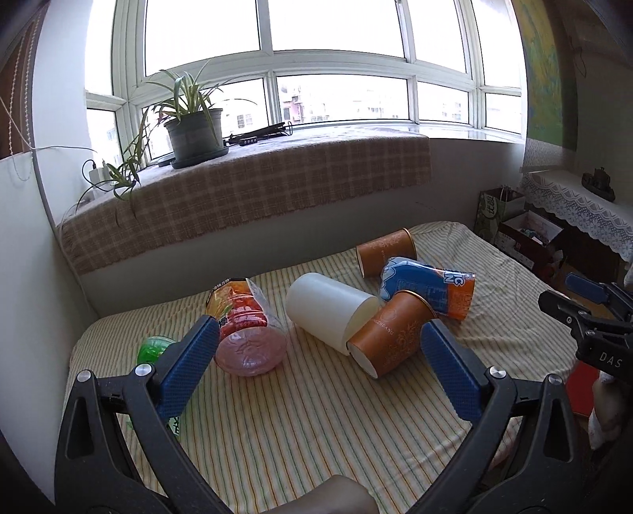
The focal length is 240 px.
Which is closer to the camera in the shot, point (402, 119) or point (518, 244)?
point (518, 244)

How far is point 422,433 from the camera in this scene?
16.8 cm

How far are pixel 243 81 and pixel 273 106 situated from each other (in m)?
0.21

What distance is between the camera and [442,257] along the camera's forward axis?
0.39 m

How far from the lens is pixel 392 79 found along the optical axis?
117.1 cm

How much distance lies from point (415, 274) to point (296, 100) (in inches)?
45.17

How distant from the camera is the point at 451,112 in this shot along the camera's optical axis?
4.645 feet

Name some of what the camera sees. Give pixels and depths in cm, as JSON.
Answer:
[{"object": "blue-orange cup", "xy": [431, 289], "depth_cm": 27.4}, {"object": "checked cloth", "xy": [257, 190], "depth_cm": 45.3}, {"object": "green cup", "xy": [152, 348], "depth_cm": 21.0}, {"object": "striped cloth", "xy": [317, 427], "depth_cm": 19.2}, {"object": "potted plant", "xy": [194, 135], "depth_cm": 43.6}, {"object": "white cup", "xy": [328, 312], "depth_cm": 24.6}]

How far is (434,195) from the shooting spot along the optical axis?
630mm

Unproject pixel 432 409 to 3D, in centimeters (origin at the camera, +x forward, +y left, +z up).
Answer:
(18.8, -11.6, -16.0)

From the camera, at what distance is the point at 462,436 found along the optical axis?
5.97 inches

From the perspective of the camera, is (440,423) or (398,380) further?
(398,380)

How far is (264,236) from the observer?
0.50 m

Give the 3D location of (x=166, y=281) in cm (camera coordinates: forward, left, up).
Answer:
(45.4, 32.9, -6.6)

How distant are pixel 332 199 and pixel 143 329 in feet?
1.47

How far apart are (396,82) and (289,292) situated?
1506 millimetres

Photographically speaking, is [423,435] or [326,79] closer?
[423,435]

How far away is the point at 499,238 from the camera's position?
63.6 centimetres
